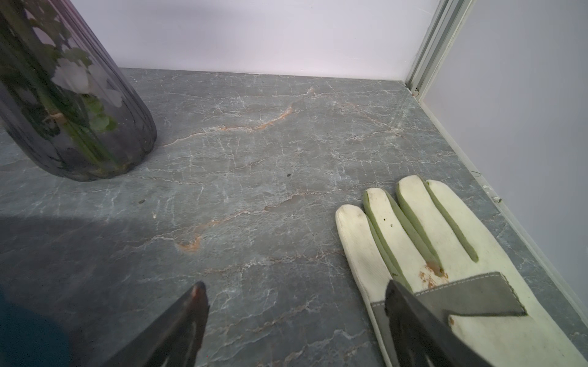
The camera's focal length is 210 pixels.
Input: The vase @ (76, 117): left or right of the hand?
Output: left
Input: Measure how far the vase @ (76, 117) sits above or below the gripper's centerline in the wrist view. (Unit: inches) Leave out the unit. Count down as positive.
Output: -2.1
Input: how much further forward from the gripper tips to the vase @ (76, 117)
(Unit: inches) Leave out the unit.
Output: 4.2
